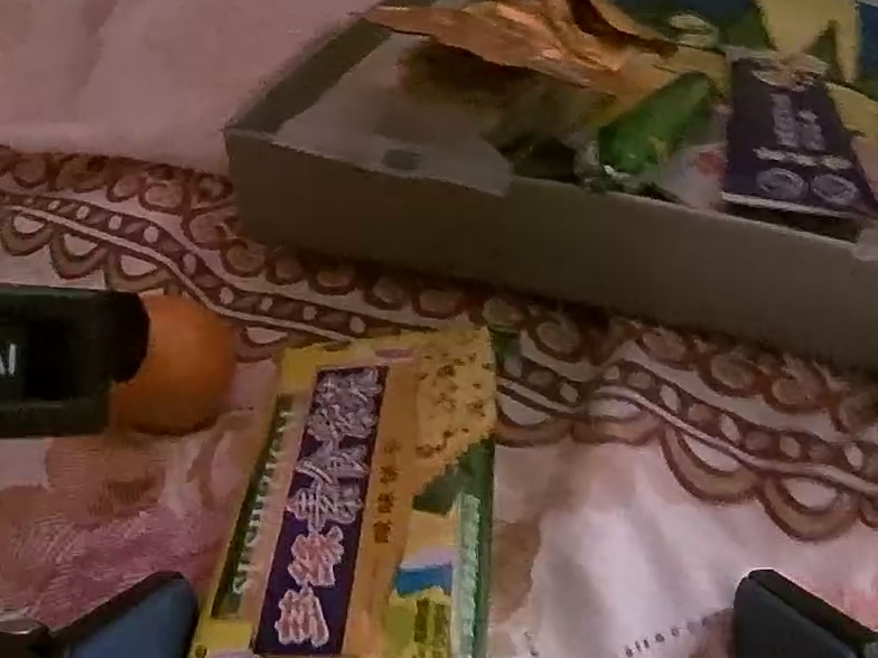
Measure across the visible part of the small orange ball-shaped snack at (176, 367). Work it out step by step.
Actual size ≈ 3.3 cm
Edge pixels: (163, 436), (190, 299)
Apparent size = √((190 - 163)² + (436 - 299)²) = 140 px
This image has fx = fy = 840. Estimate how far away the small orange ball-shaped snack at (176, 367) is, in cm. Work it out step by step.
Distance = focal length × actual size / apparent size = 840 × 3.3 / 140 = 19.8 cm
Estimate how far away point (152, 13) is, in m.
0.311
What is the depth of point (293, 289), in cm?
22.9
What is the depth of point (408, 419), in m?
0.177
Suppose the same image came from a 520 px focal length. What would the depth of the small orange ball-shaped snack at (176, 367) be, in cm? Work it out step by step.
Distance = focal length × actual size / apparent size = 520 × 3.3 / 140 = 12.3 cm
